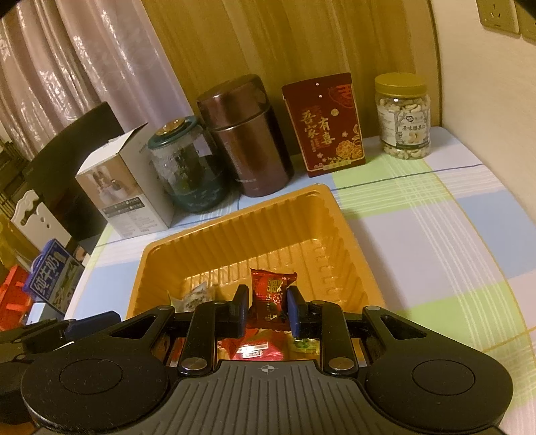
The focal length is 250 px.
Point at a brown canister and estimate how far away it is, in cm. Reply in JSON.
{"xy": [237, 112], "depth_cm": 34.5}
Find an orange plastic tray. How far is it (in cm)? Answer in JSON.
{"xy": [298, 231], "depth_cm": 33.1}
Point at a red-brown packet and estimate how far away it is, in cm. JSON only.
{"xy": [267, 313], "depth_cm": 13.4}
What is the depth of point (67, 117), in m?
1.121
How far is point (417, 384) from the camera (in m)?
0.044
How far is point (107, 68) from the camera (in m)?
0.985
